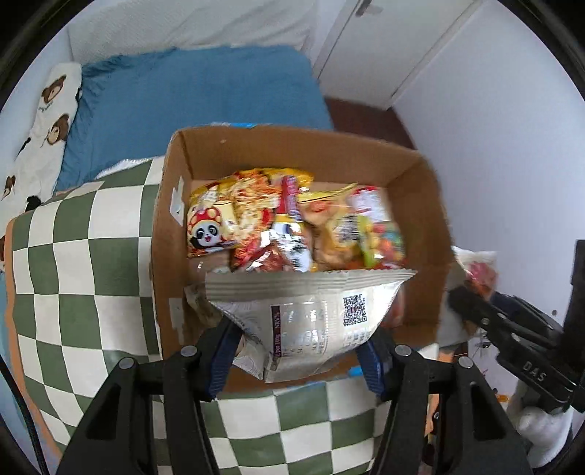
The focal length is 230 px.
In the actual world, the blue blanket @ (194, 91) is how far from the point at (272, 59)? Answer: 0.483 m.
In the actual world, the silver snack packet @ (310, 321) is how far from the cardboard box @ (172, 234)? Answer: 0.168 m.
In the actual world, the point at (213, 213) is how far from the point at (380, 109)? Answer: 2.124 m.
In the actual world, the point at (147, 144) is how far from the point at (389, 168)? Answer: 0.745 m.
